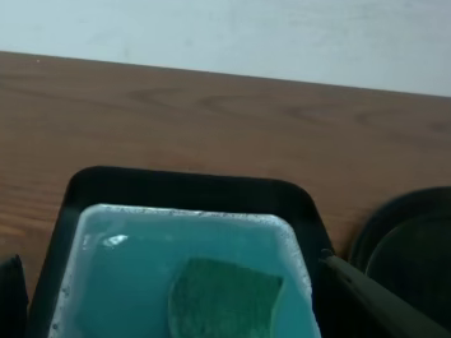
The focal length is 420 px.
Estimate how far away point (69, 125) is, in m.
0.452
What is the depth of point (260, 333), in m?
0.236
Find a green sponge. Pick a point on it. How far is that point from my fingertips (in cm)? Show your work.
Where the fingertips would meet: pixel (167, 277), depth ≈ 9.5 cm
Green sponge: pixel (223, 297), depth ≈ 24.9 cm
Ahead = object depth − fingertip depth = 24.9 − 9.5 = 15.4 cm
Right of the fingertips ≈ 3.2 cm
Down from the fingertips ≈ 6.7 cm
Straight-line distance = √(ahead² + right² + down²) = √(15.4² + 3.2² + 6.7²) = 17.1 cm
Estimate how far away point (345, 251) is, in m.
0.332
